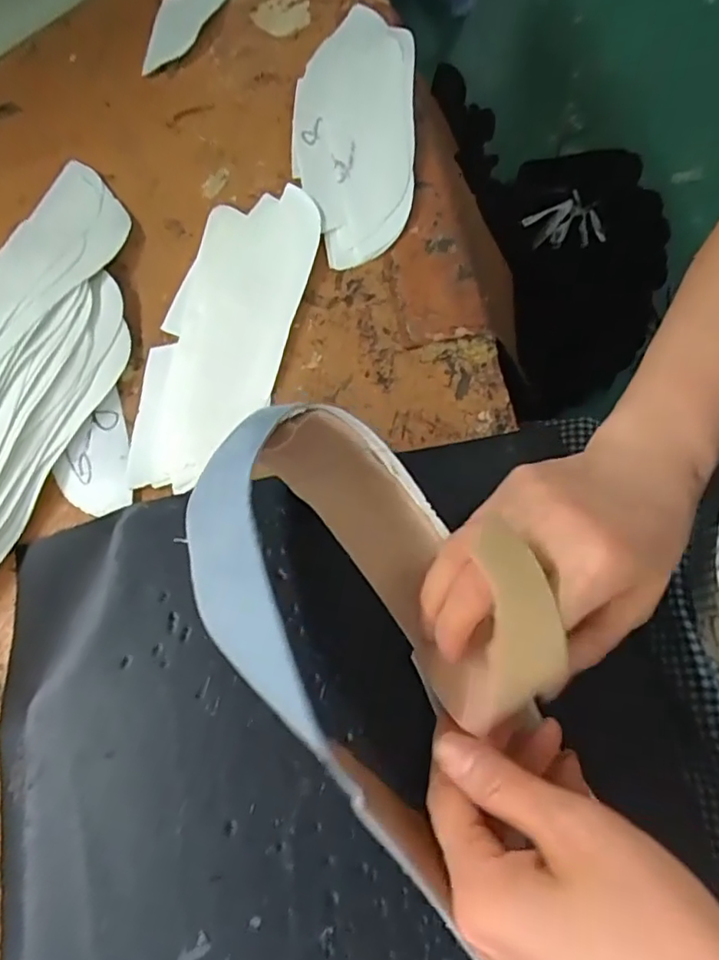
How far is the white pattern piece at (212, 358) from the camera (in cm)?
40.2
